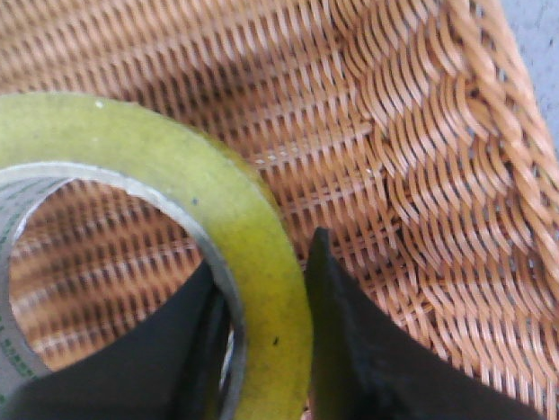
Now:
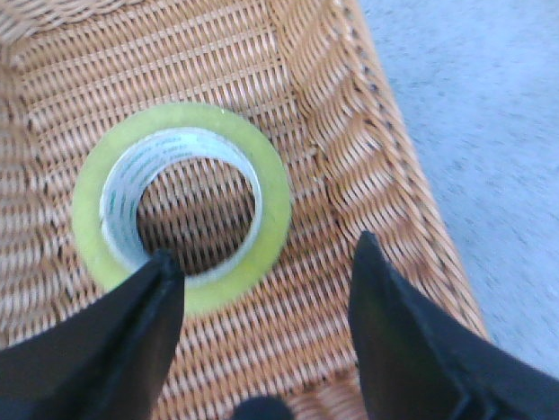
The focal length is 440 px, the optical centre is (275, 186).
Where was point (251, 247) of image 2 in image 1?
hidden
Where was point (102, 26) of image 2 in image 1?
out of view
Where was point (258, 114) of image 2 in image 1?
[285, 73]
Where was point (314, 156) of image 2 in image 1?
[367, 137]
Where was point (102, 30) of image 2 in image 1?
out of view
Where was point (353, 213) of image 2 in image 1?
[428, 226]
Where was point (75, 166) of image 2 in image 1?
hidden
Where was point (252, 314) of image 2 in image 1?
hidden
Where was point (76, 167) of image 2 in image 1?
hidden
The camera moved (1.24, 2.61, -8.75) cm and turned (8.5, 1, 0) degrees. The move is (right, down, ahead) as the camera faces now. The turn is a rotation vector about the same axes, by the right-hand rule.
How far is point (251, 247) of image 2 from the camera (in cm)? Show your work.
Match in image 1: hidden, so can't triangulate
Depth by eye ~ 22.3 cm
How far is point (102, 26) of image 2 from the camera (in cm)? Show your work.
Match in image 1: out of view, so can't triangulate
Depth by eye ~ 30.1 cm
